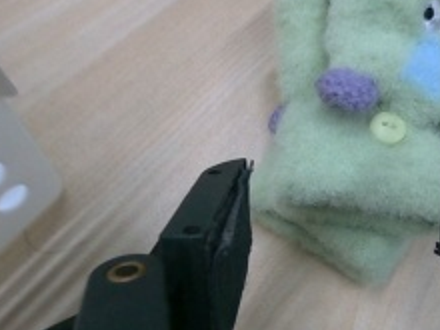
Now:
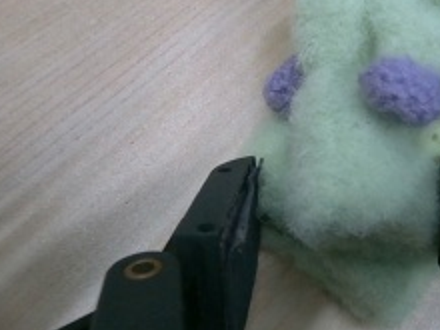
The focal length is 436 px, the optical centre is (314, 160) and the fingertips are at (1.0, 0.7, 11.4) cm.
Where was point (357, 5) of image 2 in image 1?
[310, 55]
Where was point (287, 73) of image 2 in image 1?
[283, 109]
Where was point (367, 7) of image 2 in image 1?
[321, 43]
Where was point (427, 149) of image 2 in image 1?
[378, 133]
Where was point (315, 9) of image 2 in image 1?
[286, 65]
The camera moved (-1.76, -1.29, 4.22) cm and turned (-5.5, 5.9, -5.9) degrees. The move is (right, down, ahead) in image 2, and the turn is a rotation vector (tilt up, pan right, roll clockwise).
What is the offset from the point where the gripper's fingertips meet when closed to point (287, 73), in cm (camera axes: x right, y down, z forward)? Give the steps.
Same point in image 1: (283, 109)
Lens distortion: small
With the camera's turn undone = (283, 109) rotated by (5.5, -5.9, 5.9) degrees = (244, 60)
Shift in x = 244 − 287 = -43 px
Pixels from centre = 244 − 314 = -70 px
Depth = (focal length × move right − pixels from centre × move ahead) / shift = (436 × (-1.76) − (-70) × 4.22) / (-43) = (-767.36 − (-295.4)) / (-43) = -471.96 / (-43) = 11.0 cm
Right of the camera = (x − centre x) × depth / focal length = (287 − 314) × 11.0 / 436 = -0.7 cm
Down from the camera = (y − centre y) × depth / focal length = (73 − 160) × 11.0 / 436 = -2.2 cm
Offset = (right, down, depth) − fingertips = (-0.7, -2.2, 11.0) − (1.0, 0.7, 11.4) = (-1.7, -2.9, -0.4) cm
Between the fingers? no
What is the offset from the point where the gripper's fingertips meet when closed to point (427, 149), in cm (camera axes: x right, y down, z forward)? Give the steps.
Same point in image 1: (378, 133)
Lens distortion: small
With the camera's turn undone = (378, 133) rotated by (5.5, -5.9, 5.9) degrees = (338, 96)
Shift in x = 338 − 427 = -89 px
Pixels from centre = 338 − 314 = 24 px
Depth = (focal length × move right − pixels from centre × move ahead) / shift = (436 × (-1.76) − 24 × 4.22) / (-89) = (-767.36 − 101.28) / (-89) = -868.64 / (-89) = 9.8 cm
Right of the camera = (x − centre x) × depth / focal length = (427 − 314) × 9.8 / 436 = 2.5 cm
Down from the camera = (y − centre y) × depth / focal length = (149 − 160) × 9.8 / 436 = -0.2 cm
Offset = (right, down, depth) − fingertips = (2.5, -0.2, 9.8) − (1.0, 0.7, 11.4) = (1.5, -0.9, -1.6) cm
Between the fingers? maybe
